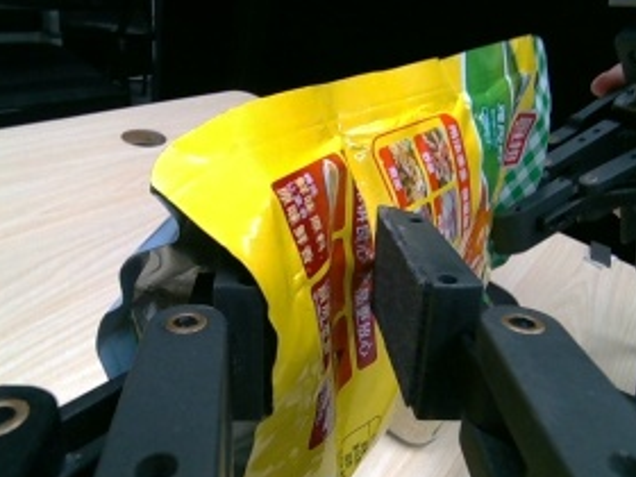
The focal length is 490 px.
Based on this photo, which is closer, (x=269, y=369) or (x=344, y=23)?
(x=269, y=369)

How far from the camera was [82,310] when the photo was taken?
30.9 cm

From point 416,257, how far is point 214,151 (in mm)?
42

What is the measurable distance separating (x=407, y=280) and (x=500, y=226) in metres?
0.154

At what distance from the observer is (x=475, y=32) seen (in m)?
1.085

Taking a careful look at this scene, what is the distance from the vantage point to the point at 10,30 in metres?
1.523

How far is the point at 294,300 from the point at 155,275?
26 millimetres

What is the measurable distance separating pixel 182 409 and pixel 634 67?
273 mm

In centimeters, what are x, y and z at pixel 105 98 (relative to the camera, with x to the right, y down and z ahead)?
(-55.9, -36.7, 126.7)

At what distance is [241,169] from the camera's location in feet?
0.305

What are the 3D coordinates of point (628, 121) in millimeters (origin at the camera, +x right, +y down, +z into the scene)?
(154, -58, 253)

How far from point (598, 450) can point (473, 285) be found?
3.2 cm

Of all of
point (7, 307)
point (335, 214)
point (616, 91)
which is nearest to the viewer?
point (335, 214)

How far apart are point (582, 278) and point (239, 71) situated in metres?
1.336

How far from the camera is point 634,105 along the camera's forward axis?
25.2 centimetres

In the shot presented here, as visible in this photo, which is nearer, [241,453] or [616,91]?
[241,453]

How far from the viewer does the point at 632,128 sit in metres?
0.253

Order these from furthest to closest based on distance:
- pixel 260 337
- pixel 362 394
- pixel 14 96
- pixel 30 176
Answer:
pixel 14 96
pixel 30 176
pixel 362 394
pixel 260 337

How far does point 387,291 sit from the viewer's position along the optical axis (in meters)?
0.099

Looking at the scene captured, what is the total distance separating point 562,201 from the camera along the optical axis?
227 millimetres

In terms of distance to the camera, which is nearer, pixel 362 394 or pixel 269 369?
pixel 269 369

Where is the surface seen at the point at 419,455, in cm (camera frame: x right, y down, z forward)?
(5.7, 12.3, 27.8)

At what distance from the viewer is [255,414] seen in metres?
0.084
